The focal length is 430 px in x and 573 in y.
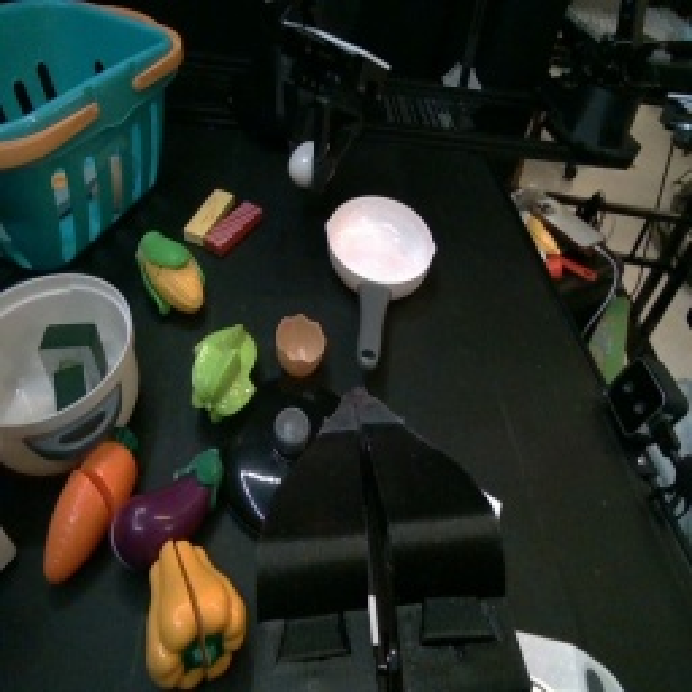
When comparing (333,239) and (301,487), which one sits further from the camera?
(333,239)

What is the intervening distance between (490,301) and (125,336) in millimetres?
356

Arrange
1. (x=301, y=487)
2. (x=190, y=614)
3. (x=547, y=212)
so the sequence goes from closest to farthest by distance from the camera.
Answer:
(x=301, y=487)
(x=190, y=614)
(x=547, y=212)

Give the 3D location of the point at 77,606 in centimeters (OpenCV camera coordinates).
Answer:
(-16.3, 11.6, 25.2)

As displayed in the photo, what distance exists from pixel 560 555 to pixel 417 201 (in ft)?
1.202

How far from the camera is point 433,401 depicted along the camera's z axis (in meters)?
0.377

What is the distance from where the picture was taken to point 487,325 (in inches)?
17.36

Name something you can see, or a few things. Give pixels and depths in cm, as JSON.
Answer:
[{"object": "small brown cup", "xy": [298, 344], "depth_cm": 36.4}, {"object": "pan", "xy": [377, 244], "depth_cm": 48.3}, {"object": "egg", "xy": [309, 163], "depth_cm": 43.5}, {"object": "white bowl", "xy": [20, 439], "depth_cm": 25.7}]

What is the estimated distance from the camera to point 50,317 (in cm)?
33.2

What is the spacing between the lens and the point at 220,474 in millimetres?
290

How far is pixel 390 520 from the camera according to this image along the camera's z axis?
63mm

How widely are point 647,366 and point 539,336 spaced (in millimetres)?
101

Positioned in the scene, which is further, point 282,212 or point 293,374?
point 282,212

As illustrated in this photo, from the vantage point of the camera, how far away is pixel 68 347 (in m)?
0.314

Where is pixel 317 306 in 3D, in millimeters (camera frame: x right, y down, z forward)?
(-30, -32, 429)

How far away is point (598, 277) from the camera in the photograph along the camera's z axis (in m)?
0.859

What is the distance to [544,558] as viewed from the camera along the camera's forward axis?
30.6 cm

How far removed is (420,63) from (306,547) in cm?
90.4
